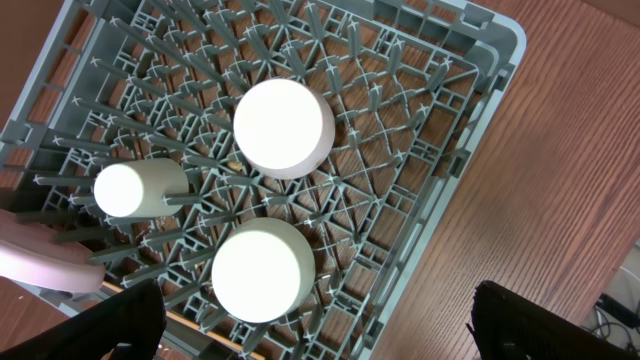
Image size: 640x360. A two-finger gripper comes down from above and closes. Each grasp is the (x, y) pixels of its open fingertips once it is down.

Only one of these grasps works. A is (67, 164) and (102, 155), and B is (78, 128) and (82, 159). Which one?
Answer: B

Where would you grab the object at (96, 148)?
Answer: [[81, 133], [84, 153]]

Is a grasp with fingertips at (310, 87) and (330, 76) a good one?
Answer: No

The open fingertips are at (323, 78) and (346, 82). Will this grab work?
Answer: Yes

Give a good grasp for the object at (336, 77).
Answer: [[330, 61], [339, 100]]

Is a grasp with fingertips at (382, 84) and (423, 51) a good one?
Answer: No

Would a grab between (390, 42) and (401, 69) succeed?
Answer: Yes

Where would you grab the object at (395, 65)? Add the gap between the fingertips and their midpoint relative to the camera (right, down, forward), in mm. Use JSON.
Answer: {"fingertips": [[383, 62], [408, 51]], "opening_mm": 32, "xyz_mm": [93, -144, 382]}

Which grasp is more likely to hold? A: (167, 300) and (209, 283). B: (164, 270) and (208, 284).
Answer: A

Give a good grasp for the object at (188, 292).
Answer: [[181, 279], [195, 302]]

